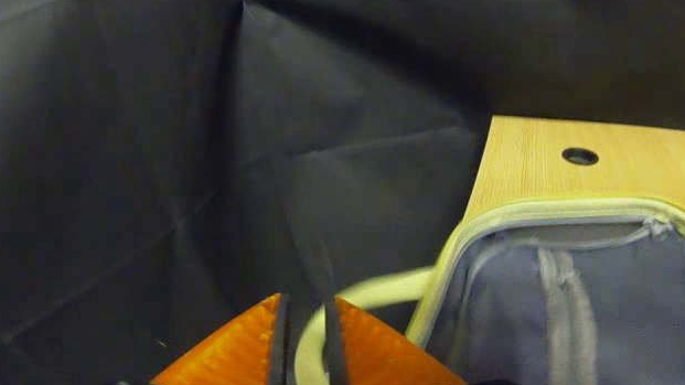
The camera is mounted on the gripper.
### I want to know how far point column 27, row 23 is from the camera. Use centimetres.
~24 cm

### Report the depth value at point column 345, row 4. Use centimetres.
~48 cm

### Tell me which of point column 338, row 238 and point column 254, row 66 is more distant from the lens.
point column 338, row 238

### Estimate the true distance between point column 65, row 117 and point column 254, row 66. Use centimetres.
~31 cm

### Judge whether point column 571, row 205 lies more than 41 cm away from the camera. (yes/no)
no

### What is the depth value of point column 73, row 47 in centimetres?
~30 cm

